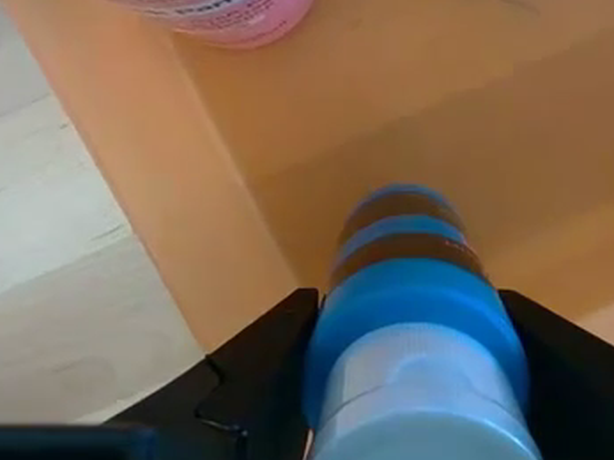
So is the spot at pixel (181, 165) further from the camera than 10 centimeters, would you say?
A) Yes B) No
A
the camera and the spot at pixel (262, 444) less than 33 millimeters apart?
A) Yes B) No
B
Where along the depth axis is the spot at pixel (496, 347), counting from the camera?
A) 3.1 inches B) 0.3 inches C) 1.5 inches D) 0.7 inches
A
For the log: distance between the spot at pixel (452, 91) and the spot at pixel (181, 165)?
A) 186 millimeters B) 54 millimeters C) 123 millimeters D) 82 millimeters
D
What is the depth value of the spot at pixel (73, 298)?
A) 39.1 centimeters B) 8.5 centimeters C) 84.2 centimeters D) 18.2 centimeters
D
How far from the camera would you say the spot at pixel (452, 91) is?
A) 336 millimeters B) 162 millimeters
B
